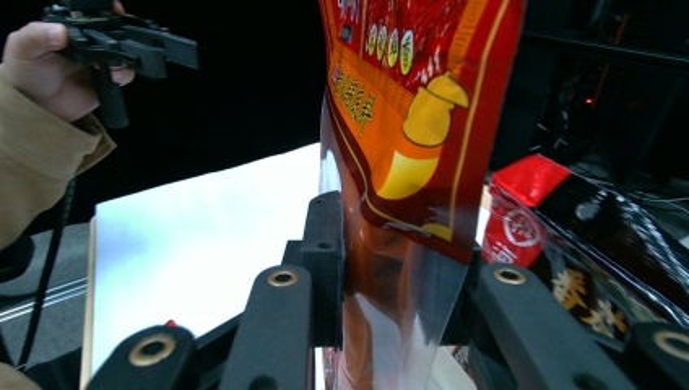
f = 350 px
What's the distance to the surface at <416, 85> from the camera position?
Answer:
roughly 0.064 meters
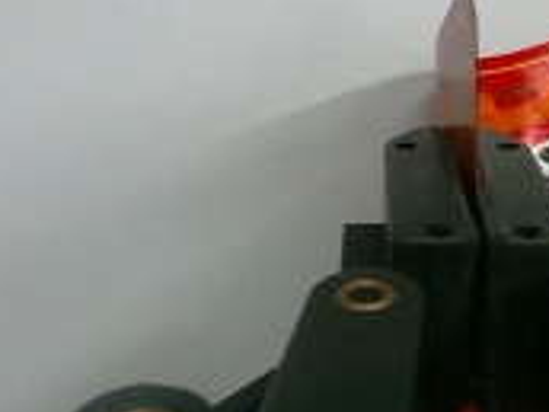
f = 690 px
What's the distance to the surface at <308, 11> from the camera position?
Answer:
roughly 0.132 meters
